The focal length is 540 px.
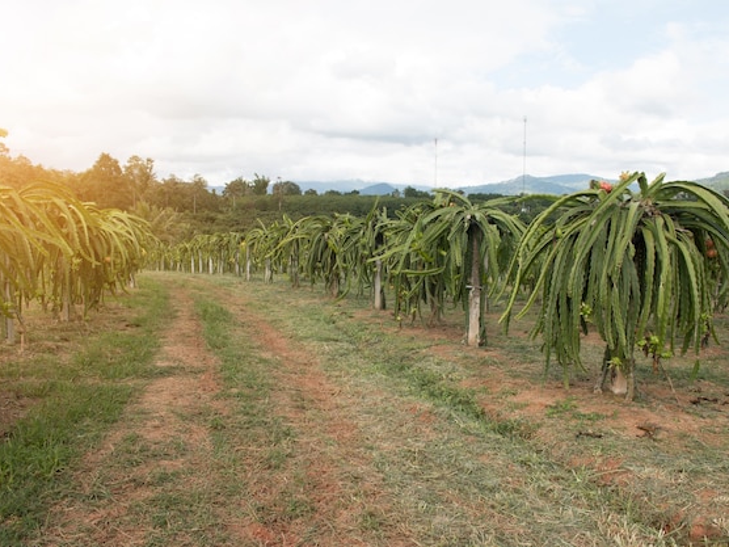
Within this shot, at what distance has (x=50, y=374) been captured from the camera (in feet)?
21.4

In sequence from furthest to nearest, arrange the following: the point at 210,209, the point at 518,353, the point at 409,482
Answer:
the point at 210,209, the point at 518,353, the point at 409,482

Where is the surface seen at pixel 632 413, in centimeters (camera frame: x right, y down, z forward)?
(262, 137, 524)

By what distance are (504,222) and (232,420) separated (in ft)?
17.0

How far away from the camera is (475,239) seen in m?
8.47

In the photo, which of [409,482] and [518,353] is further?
[518,353]

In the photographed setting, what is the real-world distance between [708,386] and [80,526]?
257 inches

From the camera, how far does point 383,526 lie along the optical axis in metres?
3.47

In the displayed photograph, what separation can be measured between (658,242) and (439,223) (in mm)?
3835

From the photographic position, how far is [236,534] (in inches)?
132

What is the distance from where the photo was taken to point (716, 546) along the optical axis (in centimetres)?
322

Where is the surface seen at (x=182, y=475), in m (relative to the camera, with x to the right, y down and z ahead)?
(-1.36, 1.52, 4.08)

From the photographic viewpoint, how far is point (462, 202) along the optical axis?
28.1 feet

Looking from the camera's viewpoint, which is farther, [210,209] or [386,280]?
[210,209]

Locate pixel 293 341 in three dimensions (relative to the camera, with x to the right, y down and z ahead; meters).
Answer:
(-1.25, 1.20, 9.52)

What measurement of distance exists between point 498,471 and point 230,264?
30.5 m

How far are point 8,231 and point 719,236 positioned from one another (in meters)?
6.50

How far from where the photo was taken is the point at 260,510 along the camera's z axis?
362cm

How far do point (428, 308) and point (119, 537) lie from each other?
10087mm

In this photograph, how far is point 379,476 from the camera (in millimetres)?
4143

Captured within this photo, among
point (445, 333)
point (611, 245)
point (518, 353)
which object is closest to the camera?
point (611, 245)

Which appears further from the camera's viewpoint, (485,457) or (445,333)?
(445,333)

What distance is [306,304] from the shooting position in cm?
1472
